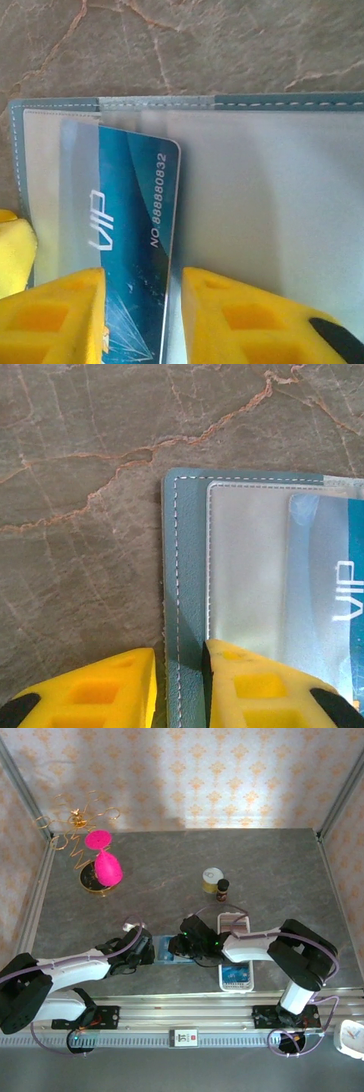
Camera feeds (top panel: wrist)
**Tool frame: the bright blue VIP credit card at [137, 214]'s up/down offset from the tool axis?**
Up 0.014 metres.

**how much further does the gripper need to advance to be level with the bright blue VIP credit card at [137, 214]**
0.015 metres.

